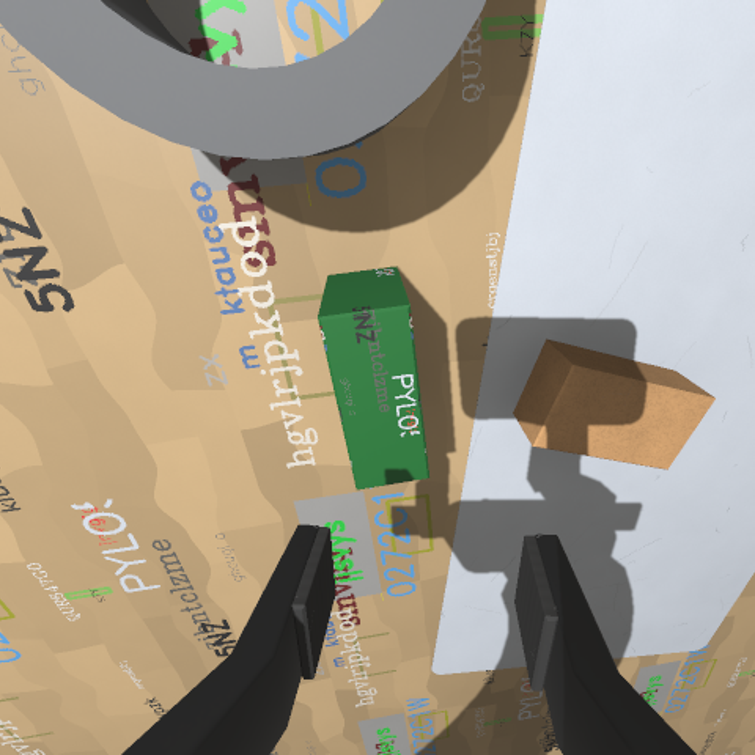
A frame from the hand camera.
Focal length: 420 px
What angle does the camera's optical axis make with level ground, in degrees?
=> 62 deg
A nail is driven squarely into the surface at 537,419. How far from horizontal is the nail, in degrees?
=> 1 deg
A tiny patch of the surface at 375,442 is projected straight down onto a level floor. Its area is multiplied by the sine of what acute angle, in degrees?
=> 90 deg
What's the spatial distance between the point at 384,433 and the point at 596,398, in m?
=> 0.085 meters
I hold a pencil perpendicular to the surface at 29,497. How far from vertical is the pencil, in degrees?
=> 0 deg
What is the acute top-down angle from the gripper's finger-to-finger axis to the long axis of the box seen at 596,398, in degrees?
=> 16 deg
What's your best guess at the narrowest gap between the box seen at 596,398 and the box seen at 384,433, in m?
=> 0.045 meters
